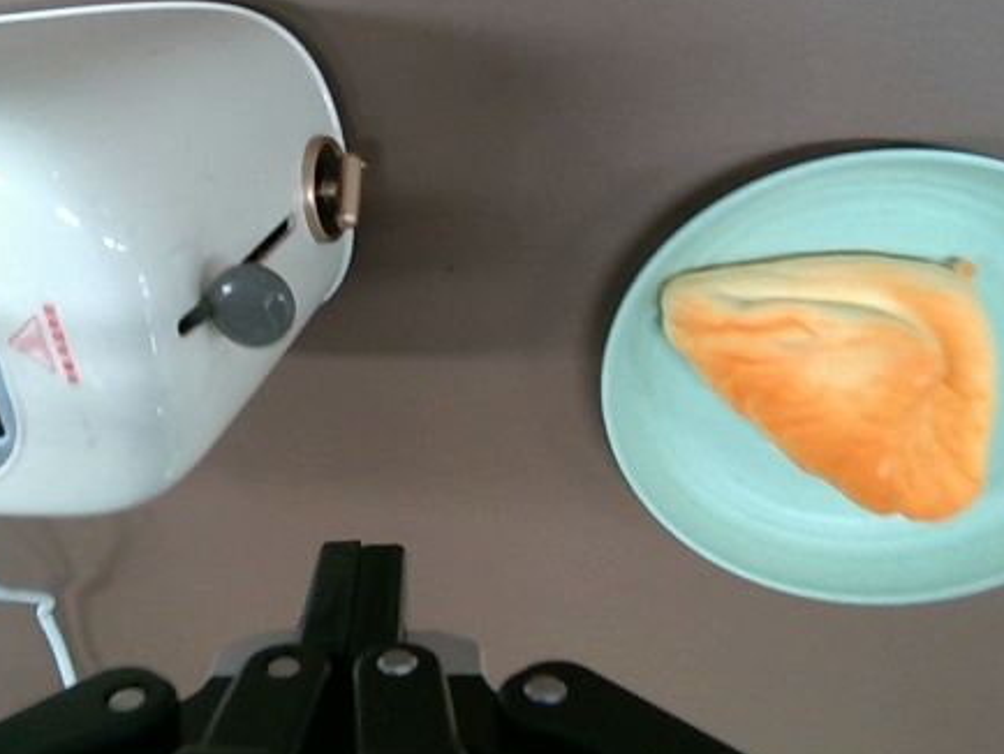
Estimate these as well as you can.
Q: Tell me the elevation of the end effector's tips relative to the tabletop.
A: 8.7 inches
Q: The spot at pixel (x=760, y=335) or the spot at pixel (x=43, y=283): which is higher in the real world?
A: the spot at pixel (x=43, y=283)
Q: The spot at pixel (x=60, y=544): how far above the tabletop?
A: 0.0 inches
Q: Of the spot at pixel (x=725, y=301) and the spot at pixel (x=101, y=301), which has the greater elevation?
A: the spot at pixel (x=101, y=301)
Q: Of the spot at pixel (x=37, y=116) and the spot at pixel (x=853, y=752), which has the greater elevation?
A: the spot at pixel (x=37, y=116)
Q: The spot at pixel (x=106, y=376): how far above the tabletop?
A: 6.3 inches
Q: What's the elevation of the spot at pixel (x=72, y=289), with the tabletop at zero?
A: 6.3 inches
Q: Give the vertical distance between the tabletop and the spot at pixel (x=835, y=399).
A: 1.9 inches
